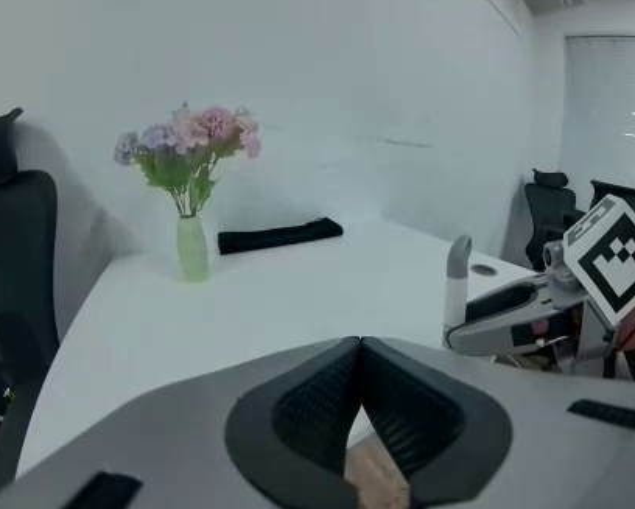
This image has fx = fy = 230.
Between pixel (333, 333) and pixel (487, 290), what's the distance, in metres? 0.32
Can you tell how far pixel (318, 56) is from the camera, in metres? 0.55
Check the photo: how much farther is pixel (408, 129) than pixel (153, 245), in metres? 0.20
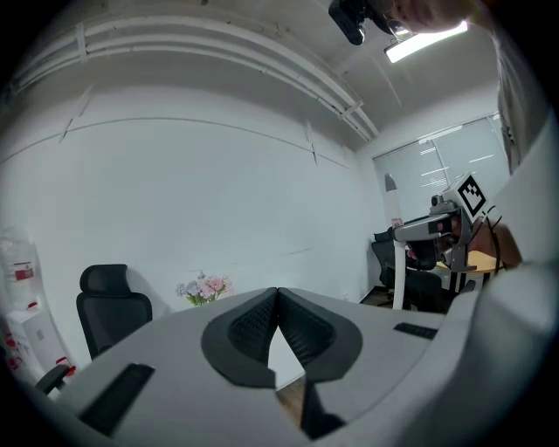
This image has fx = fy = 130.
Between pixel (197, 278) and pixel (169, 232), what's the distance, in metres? 0.33
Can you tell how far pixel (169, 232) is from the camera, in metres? 0.61
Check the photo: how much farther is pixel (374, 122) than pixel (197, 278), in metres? 1.18
